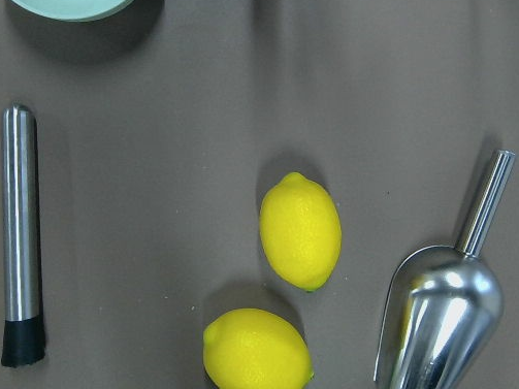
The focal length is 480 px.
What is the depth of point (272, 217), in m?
0.364
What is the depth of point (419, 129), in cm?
42.5
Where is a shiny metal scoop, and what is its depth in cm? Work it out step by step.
Pixel: (443, 306)
Edge pixels: (403, 263), (494, 278)
Size in the image = sqrt((494 - 403)^2 + (278 - 263)^2) = 92 px
Actual size: about 7.5 cm
Depth = focal length * actual size / size in the image = 480 * 7.5 / 92 = 39.1 cm
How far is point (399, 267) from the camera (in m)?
0.417
